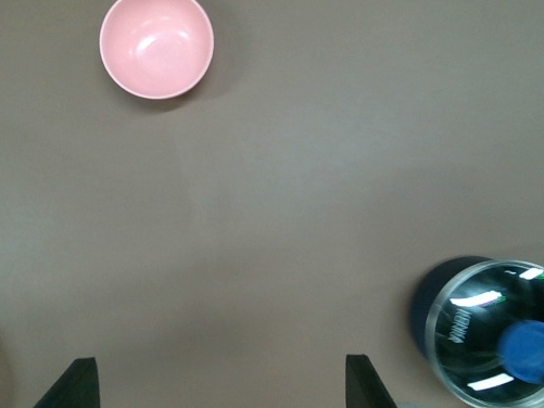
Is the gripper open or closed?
The gripper is open.
Next, the distance between the point at (187,360) and the pink bowl near (156,40). I need it in inches.
16.6 inches.
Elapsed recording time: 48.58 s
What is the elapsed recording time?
The elapsed recording time is 48.58 s.
Is it more than 10 inches from the camera to the point at (187,360)?
Yes.
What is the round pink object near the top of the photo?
It is a bowl.
Need depth of the pink bowl near (156,40) from the camera. I need it in inches.
21.3 inches.
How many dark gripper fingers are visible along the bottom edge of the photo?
Two gripper fingers are visible.
